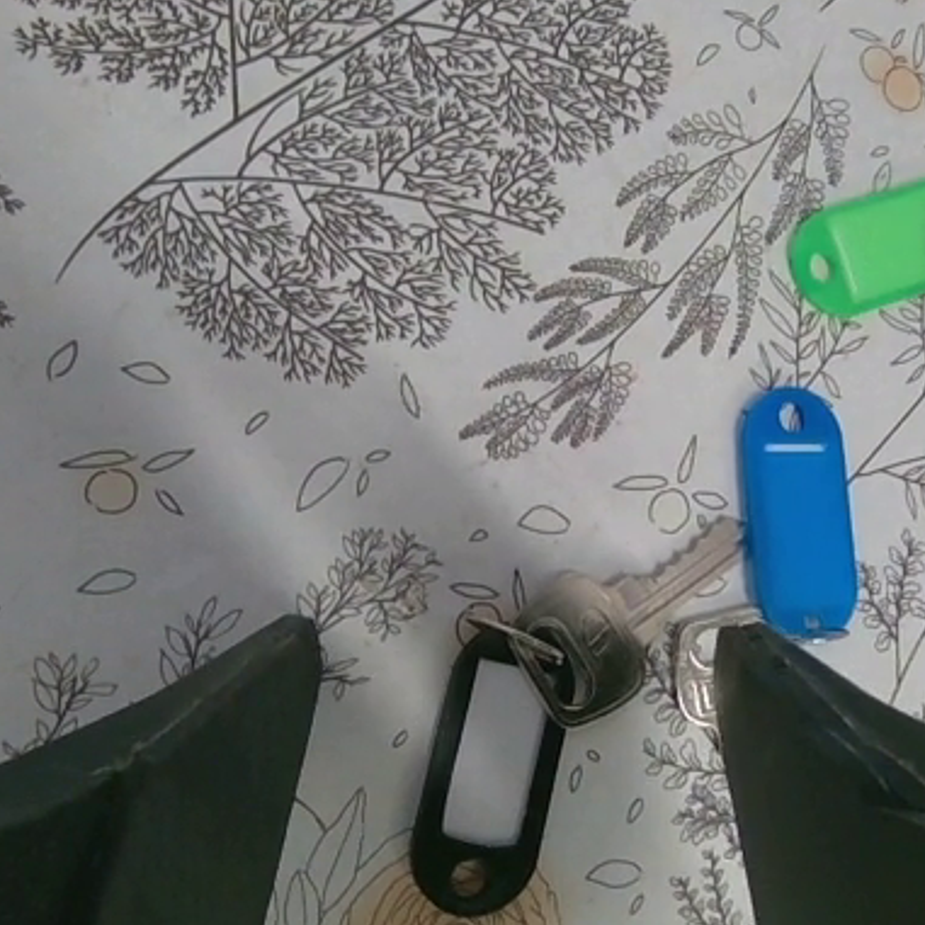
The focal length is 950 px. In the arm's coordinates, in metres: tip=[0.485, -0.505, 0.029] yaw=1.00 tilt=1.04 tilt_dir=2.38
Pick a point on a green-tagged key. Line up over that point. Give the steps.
Green-tagged key: at (877, 248)
Going straight down, the gripper lands at: (491, 643)
Offset right in the picture ≈ 0.079 m
Offset up in the picture ≈ 0.079 m
Picture right, in the arm's axes = (cos(yaw), sin(yaw)) = (cos(1.00), sin(1.00)) = (0.540, 0.841)
Picture up, in the arm's axes = (-sin(yaw), cos(yaw)) = (-0.841, 0.540)
Move = offset right * picture right + offset up * picture up = 0.079 * (0.540, 0.841) + 0.079 * (-0.841, 0.540) = (-0.024, 0.109) m
New position = tip + move = (0.485, -0.505) + (-0.024, 0.109) = (0.461, -0.396) m
Distance to move = sqrt((-0.024)^2 + 0.109^2) = 0.112 m
Already lined up (within 0.02 m)? 0.112 >= 0.02, so no
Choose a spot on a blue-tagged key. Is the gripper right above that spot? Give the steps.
Blue-tagged key: at (797, 508)
Going straight down, the gripper lands at: (491, 643)
Offset right in the picture ≈ 0.057 m
Offset up in the picture ≈ 0.025 m
Picture right, in the arm's axes = (cos(yaw), sin(yaw)) = (cos(1.00), sin(1.00)) = (0.540, 0.841)
Picture up, in the arm's axes = (-sin(yaw), cos(yaw)) = (-0.841, 0.540)
Move = offset right * picture right + offset up * picture up = 0.057 * (0.540, 0.841) + 0.025 * (-0.841, 0.540) = (0.010, 0.061) m
New position = tip + move = (0.485, -0.505) + (0.010, 0.061) = (0.495, -0.444) m
Distance to move = sqrt(0.010^2 + 0.061^2) = 0.062 m
Lined up (within 0.02 m)? 0.062 >= 0.02, so no
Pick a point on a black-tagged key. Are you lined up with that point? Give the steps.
Black-tagged key: at (489, 751)
Going straight down, the gripper lands at: (491, 643)
Offset right in the picture ≈ 0.000 m
Offset up in the picture ≈ -0.018 m
Picture right, in the arm's axes = (cos(yaw), sin(yaw)) = (cos(1.00), sin(1.00)) = (0.540, 0.841)
Picture up, in the arm's axes = (-sin(yaw), cos(yaw)) = (-0.841, 0.540)
Move = offset right * picture right + offset up * picture up = 0.000 * (0.540, 0.841) + (-0.018) * (-0.841, 0.540) = (0.015, -0.010) m
New position = tip + move = (0.485, -0.505) + (0.015, -0.010) = (0.500, -0.515) m
Distance to move = sqrt(0.015^2 + (-0.010)^2) = 0.018 m
Lined up (within 0.02 m)? 0.018 < 0.02, so yes
